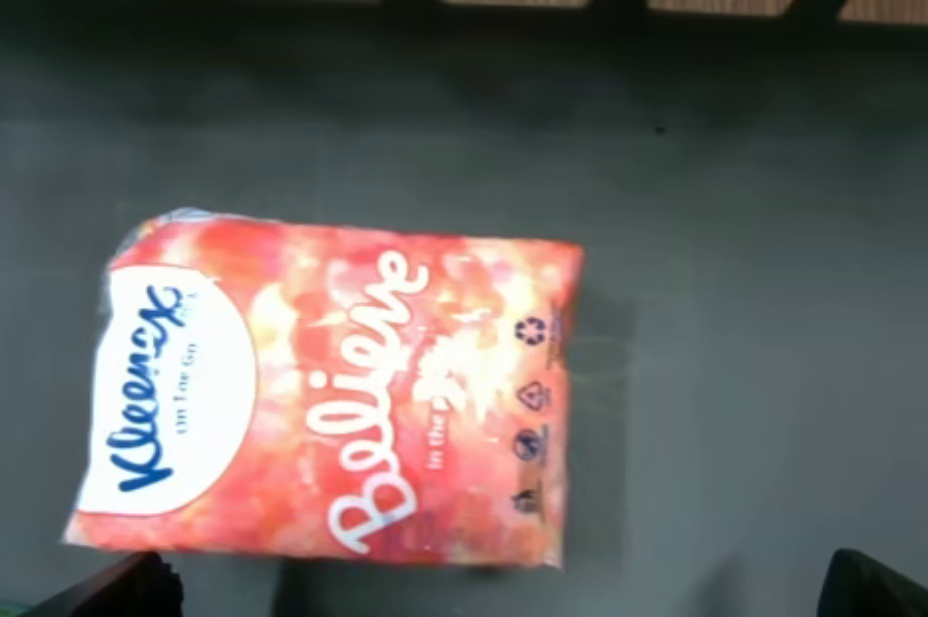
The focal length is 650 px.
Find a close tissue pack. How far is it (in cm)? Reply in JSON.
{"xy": [331, 397], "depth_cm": 9.4}
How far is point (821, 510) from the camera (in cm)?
13.3
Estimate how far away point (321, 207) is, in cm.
12.9
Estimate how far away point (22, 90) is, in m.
0.125
